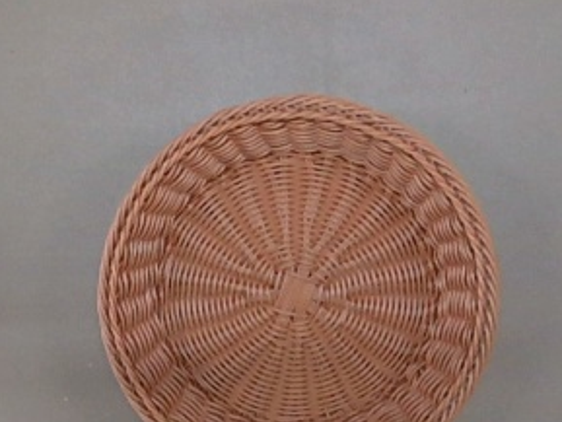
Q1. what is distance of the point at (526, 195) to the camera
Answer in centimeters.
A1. 60.2

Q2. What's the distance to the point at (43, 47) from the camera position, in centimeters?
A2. 60.3

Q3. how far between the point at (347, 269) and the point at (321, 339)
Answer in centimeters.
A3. 5.9

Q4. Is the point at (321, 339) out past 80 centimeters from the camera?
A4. no

